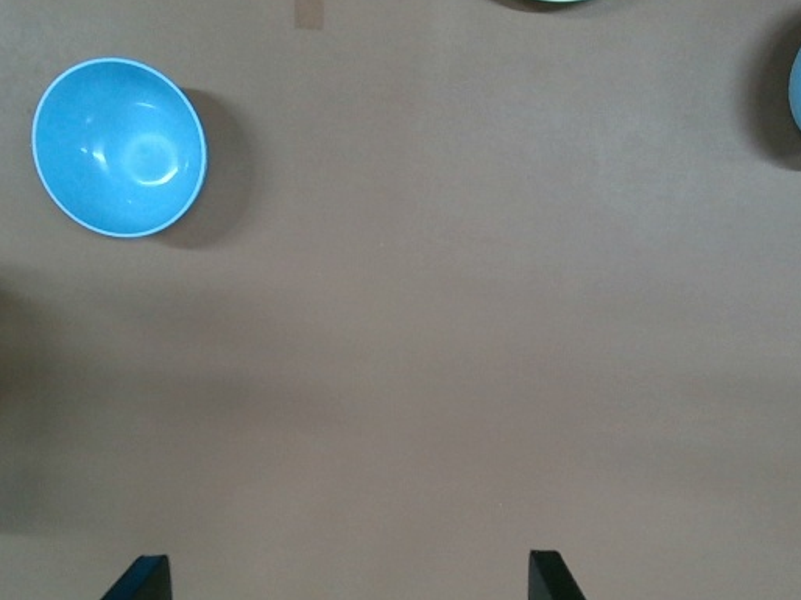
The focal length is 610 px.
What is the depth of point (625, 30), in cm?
50.2
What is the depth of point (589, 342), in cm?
56.1
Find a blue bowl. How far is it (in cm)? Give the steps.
Location: (117, 133)
Edge pixels: (119, 58), (119, 236)
Apparent span = 236 - 58 = 178 px
Real span ≈ 13.5 cm
Distance = focal length * real span / apparent span = 610 * 13.5 / 178 = 46.3 cm
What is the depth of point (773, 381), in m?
0.571
